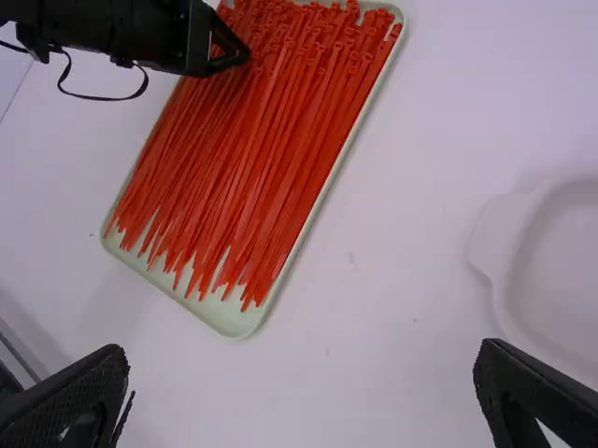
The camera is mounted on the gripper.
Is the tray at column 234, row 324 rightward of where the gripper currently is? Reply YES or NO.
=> NO.
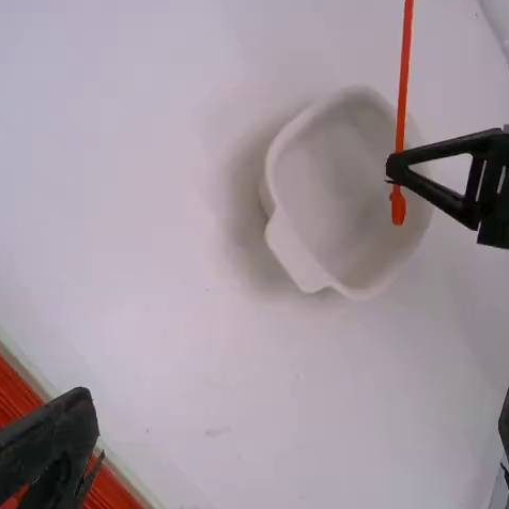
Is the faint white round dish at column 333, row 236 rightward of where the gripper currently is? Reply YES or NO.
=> YES.
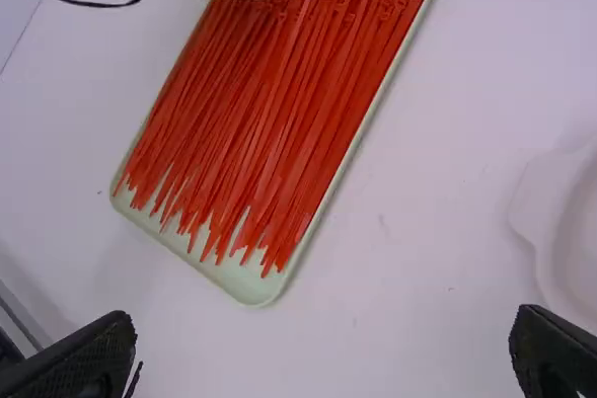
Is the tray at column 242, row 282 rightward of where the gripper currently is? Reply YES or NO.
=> NO.
